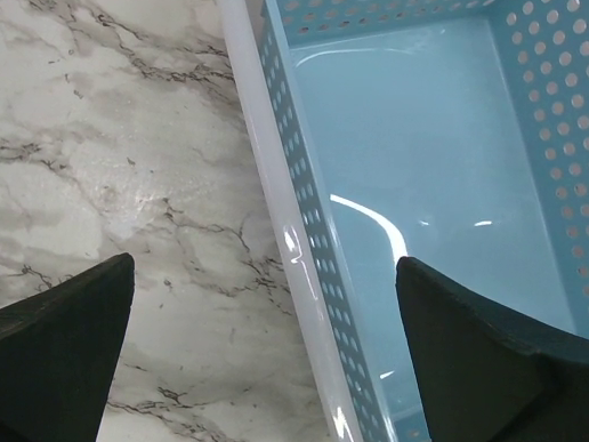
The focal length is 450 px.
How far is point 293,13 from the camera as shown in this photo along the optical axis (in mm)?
263

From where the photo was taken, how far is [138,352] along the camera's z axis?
0.279 meters

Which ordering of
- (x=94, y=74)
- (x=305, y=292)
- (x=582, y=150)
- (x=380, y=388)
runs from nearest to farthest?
(x=305, y=292)
(x=380, y=388)
(x=94, y=74)
(x=582, y=150)

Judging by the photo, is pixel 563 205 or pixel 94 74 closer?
pixel 94 74

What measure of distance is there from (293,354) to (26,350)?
233 mm

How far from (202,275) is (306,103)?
0.139 m

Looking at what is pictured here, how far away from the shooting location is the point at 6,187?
0.266 meters

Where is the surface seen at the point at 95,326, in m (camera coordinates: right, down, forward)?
(-0.053, 0.028, 0.118)

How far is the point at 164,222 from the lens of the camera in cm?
28.9

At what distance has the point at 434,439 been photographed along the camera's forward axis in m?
0.115

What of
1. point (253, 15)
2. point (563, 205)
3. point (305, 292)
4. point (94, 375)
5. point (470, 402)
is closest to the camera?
point (470, 402)

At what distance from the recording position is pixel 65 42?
0.921 feet

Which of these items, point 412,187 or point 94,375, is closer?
point 94,375

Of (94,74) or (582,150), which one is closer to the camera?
(94,74)

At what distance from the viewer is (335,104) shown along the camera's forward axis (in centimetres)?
32.1

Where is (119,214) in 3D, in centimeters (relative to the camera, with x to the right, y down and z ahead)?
(-11.2, -0.4, 28.2)

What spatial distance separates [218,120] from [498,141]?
214 mm

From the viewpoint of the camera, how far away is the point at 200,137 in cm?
29.9

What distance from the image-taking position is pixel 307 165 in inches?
8.89

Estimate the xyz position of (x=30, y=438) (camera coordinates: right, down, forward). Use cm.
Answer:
(-5.3, 4.3, 8.8)

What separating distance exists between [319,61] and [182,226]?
0.494 ft

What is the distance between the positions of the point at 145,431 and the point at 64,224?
0.451 ft

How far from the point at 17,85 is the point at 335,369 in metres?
0.254
